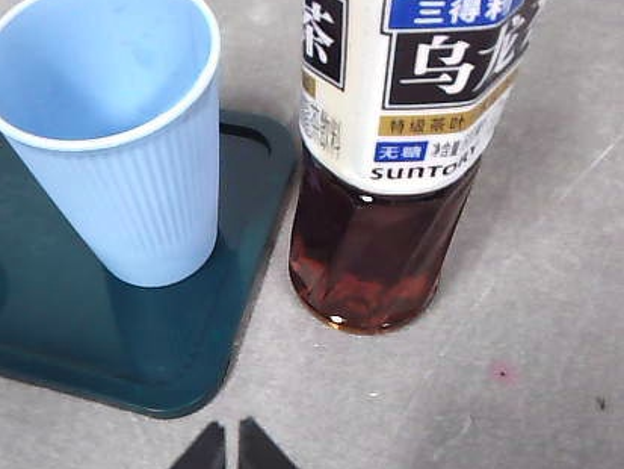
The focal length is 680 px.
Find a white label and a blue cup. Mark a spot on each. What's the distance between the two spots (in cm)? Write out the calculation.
White label: pixel (413, 55), depth ≈ 16.5 cm
Blue cup: pixel (97, 73), depth ≈ 28.0 cm
Offset in the image plane ≈ 10.3 cm
Depth offset = 28.0 - 16.5 = 11.5 cm
Straight-line distance = √(offset in the image plane² + depth offset²) = √(10.3² + 11.5²) = 15.4 cm
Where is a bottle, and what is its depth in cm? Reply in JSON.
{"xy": [422, 8], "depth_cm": 15.4}
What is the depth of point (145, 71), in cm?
27.9
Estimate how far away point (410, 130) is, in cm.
18.5
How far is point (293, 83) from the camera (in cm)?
37.2
